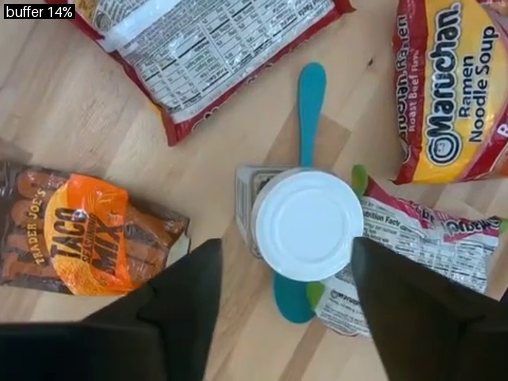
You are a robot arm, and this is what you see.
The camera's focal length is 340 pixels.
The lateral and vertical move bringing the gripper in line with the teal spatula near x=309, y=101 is 0.023 metres to the right and 0.035 metres up.
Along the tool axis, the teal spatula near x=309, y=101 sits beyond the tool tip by 0.149 metres.
